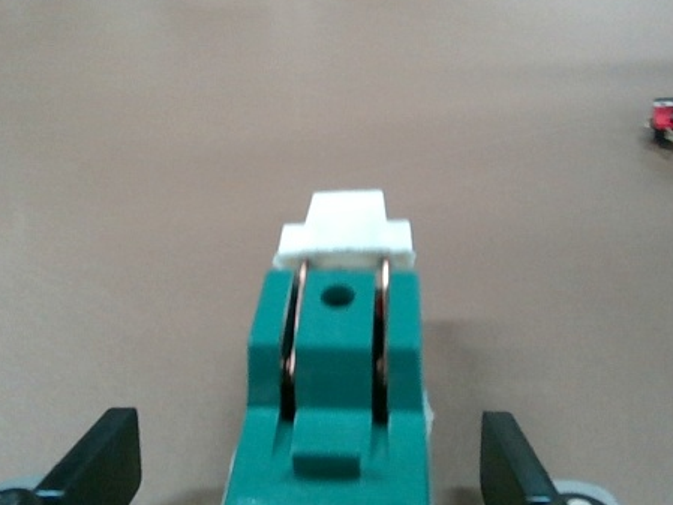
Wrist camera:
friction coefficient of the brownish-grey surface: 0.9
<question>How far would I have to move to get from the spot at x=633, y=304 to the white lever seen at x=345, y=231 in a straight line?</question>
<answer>Around 11.3 cm.</answer>
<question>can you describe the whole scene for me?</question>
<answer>a green knife switch with copper blades and a white end piece sits on a plain brownish-grey surface, between two black gripper fingers at the bottom of the view. a small, blurry red object with some black and white on it is cut off at the right edge. the rest of the surface is empty.</answer>
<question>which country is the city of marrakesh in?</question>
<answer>marrakesh is in morocco.</answer>
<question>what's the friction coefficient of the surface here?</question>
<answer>it's 0.9</answer>
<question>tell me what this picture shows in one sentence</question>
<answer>a gripper's black fingers are on either side of a green and white knife switch on a plain brownish-grey surface, with part of a small red object off to the right.</answer>
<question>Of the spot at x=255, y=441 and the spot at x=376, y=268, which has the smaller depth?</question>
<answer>The spot at x=255, y=441.</answer>
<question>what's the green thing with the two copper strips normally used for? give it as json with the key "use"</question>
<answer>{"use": "switching an electrical circuit on and off"}</answer>
